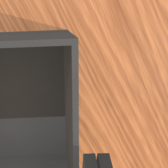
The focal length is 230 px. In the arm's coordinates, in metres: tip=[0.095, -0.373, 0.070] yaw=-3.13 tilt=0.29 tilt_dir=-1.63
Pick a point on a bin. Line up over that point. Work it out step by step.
Bin: at (0, 104)
Going straight down, the gripper lands at: (78, 110)
Error right in the picture: about -0.063 m
Error up in the picture: about 0.009 m
Picture right, in the arm's axes = (cos(yaw), sin(yaw)) = (cos(-3.13), sin(-3.13)) = (-1.000, -0.012)
Picture up, in the arm's axes = (-sin(yaw), cos(yaw)) = (0.012, -1.000)
Move = error right * picture right + error up * picture up = -0.063 * (-1.000, -0.012) + 0.009 * (0.012, -1.000) = (0.063, -0.008) m
Target = tip + move = (0.095, -0.373) + (0.063, -0.008) = (0.158, -0.381) m
Length of the move = sqrt(0.063^2 + (-0.008)^2) = 0.064 m
Lined up to begin with (within 0.02 m)? 0.064 >= 0.02, so no
